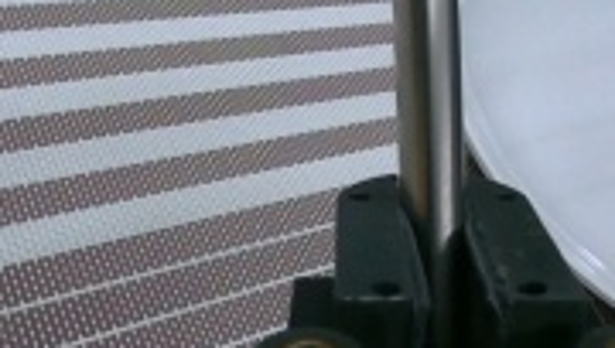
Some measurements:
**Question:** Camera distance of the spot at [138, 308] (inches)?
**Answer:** 7.4 inches

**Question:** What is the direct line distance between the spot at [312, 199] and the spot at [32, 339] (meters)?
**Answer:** 0.088 meters

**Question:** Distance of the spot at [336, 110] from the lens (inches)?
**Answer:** 10.0 inches

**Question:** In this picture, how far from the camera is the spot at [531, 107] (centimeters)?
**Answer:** 27.8 centimeters

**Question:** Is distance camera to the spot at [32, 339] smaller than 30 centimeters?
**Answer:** yes

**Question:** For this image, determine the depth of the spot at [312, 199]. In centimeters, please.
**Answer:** 22.6 centimeters

